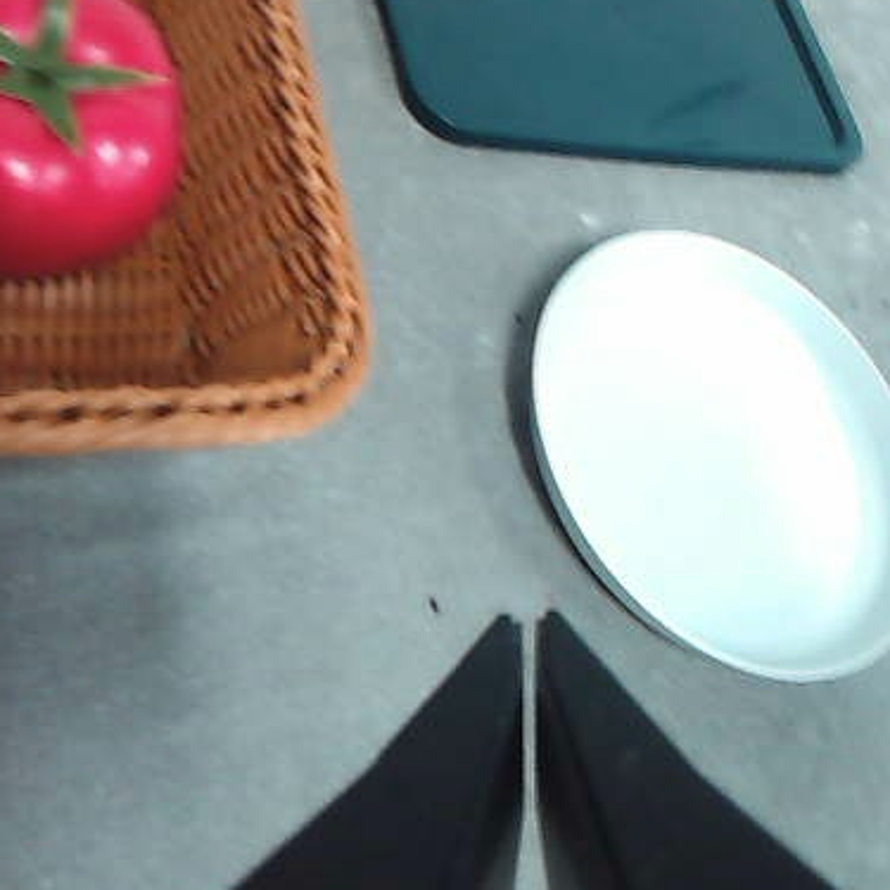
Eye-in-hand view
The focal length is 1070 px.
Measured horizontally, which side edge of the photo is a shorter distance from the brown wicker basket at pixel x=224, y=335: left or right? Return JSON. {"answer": "left"}
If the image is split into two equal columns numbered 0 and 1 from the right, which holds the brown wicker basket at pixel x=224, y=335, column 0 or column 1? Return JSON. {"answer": "column 1"}
